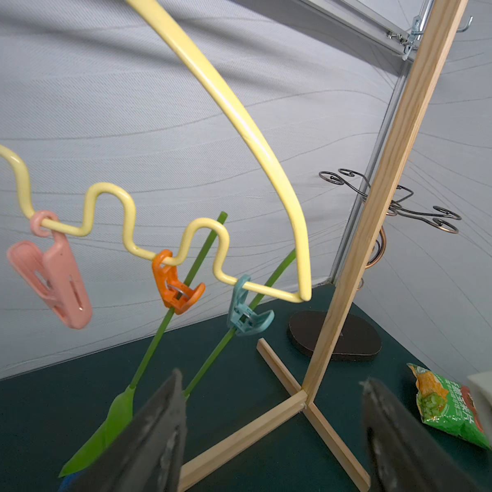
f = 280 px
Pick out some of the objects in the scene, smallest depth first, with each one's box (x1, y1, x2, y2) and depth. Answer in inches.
wooden stand: [179, 0, 467, 492], 9.3 in
green snack bag: [408, 363, 490, 449], 19.1 in

